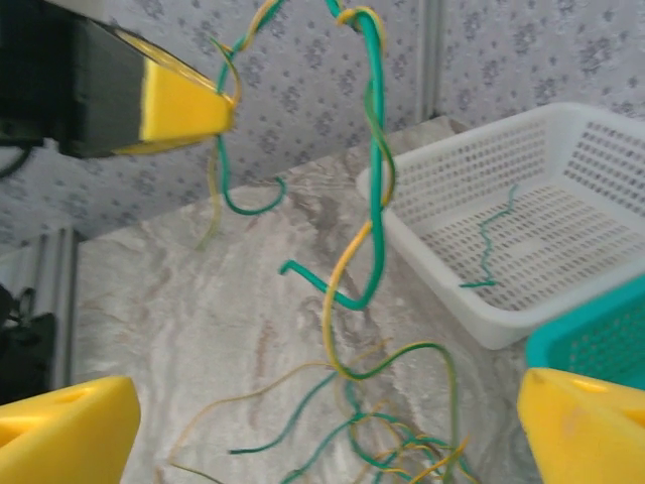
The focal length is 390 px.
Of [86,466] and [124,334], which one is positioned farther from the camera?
[124,334]

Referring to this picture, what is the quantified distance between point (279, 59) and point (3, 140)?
0.554m

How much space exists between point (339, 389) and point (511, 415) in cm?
15.5

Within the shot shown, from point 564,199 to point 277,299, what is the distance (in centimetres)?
41.3

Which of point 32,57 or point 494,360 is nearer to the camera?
point 32,57

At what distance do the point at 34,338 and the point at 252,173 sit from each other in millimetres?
435

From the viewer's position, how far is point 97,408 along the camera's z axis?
3.12 inches

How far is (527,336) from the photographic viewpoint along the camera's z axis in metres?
0.397

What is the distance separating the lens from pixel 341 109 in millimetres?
761

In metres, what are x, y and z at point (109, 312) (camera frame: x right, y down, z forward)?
(-0.275, 0.089, 0.501)

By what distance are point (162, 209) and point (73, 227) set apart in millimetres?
148

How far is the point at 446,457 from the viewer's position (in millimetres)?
324

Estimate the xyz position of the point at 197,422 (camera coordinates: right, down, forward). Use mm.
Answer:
(-122, 173, 376)

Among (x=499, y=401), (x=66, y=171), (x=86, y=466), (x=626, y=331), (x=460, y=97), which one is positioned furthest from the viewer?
(x=460, y=97)

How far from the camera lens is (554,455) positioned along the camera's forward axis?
82 millimetres

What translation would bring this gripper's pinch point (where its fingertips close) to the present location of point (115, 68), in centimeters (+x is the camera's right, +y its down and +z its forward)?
(-9.3, -11.3, 7.9)

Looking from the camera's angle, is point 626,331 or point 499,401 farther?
point 499,401

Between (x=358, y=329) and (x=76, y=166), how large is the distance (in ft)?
1.690

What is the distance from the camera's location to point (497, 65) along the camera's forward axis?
2.130 ft

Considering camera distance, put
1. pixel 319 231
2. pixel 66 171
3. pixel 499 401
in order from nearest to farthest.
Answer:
pixel 499 401 < pixel 319 231 < pixel 66 171

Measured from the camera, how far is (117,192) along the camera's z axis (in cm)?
66.8

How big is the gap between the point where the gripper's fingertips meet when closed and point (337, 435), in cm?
29.1

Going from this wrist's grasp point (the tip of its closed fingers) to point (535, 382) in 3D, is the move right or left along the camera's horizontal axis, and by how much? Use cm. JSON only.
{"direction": "right", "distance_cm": 4.6}

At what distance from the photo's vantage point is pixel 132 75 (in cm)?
17.1

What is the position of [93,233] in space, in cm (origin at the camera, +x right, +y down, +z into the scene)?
(-40.8, -1.6, 69.1)

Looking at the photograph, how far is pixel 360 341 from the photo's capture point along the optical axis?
1.378 ft

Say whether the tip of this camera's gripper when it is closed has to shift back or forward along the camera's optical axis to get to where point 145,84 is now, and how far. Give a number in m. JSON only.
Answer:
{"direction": "forward", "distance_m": 0.077}
